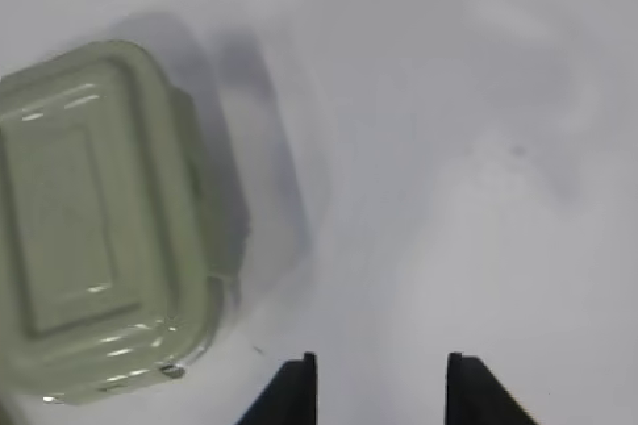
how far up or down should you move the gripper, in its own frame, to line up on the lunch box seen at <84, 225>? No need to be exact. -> down: 2 centimeters
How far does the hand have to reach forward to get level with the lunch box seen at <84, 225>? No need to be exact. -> approx. 15 centimeters
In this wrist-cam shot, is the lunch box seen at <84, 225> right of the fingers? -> nope
